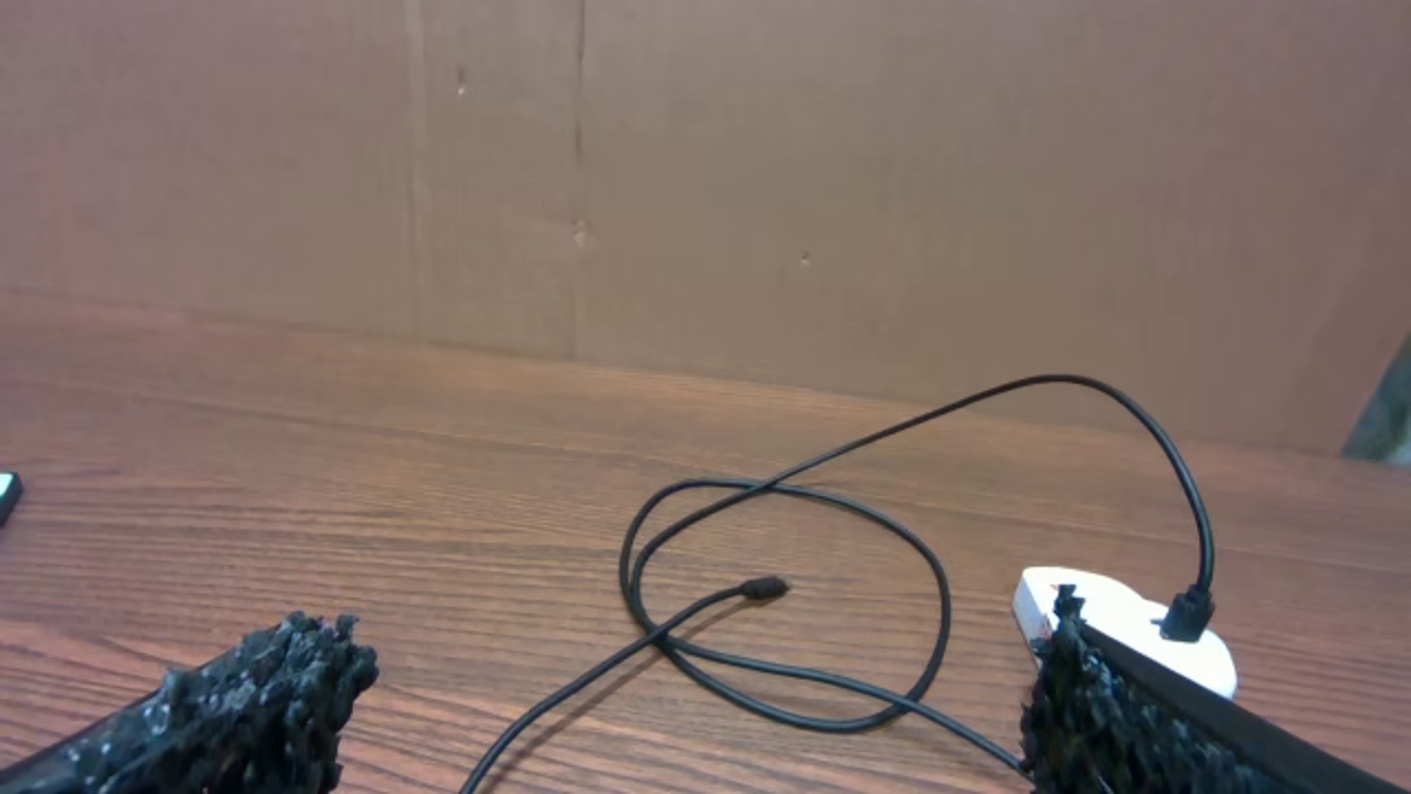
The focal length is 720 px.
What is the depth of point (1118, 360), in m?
0.591
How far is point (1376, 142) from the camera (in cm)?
50.7
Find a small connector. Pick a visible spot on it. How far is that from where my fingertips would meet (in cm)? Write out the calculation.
Where the fingertips would meet: at (697, 656), depth ~ 9.5 cm
Small connector: at (1193, 605), depth ~ 28.3 cm
Forward = object depth - fingertip depth = 28.3 - 9.5 = 18.8 cm
Right of the fingertips ~ 19.8 cm
Down from the fingertips ~ 5.0 cm
Straight-line distance = sqrt(forward**2 + right**2 + down**2) = sqrt(18.8**2 + 19.8**2 + 5.0**2) = 27.8 cm
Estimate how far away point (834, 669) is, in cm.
34.0
